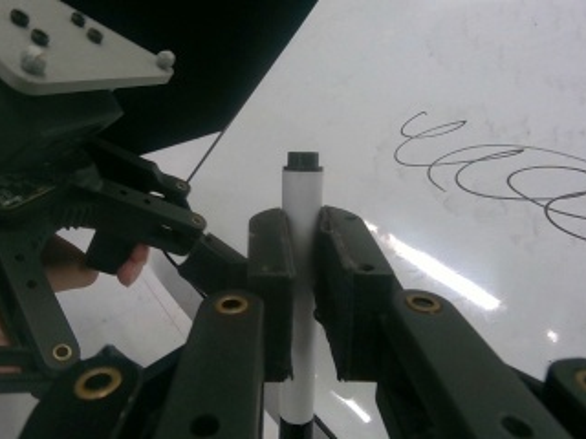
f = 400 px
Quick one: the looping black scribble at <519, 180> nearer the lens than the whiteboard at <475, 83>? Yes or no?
yes
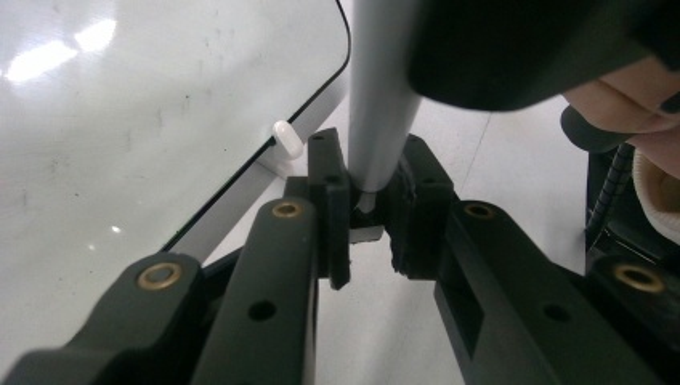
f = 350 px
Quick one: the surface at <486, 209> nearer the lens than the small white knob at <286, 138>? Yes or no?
yes
